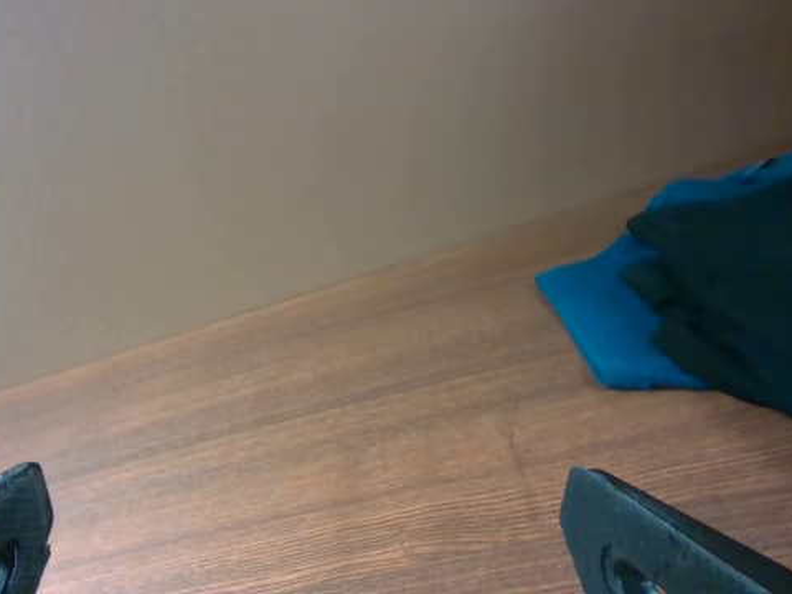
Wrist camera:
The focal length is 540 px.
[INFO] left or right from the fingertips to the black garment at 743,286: Right.
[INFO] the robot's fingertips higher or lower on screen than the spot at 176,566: Higher.
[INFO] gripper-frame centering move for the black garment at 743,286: Right: 0.247m and down: 0.053m.
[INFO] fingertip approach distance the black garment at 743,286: 0.215m.
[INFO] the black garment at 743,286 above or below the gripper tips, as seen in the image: Above.
